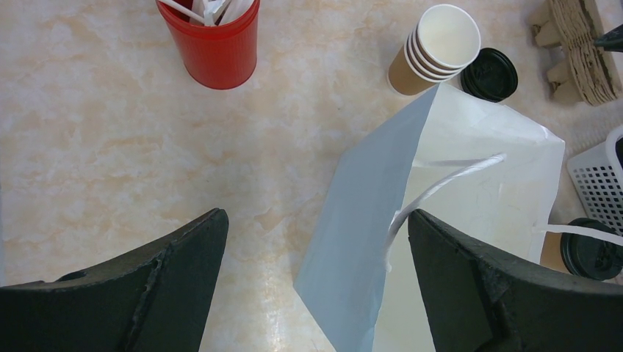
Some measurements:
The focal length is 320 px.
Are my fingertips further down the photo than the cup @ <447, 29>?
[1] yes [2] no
[1]
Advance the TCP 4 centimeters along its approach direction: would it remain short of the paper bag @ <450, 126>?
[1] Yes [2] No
[1]
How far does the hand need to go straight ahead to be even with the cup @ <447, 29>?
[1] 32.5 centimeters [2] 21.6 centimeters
[1]
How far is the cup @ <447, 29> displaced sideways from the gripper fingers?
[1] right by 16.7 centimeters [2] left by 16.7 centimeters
[1]
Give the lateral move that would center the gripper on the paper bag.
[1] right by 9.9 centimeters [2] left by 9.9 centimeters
[1]
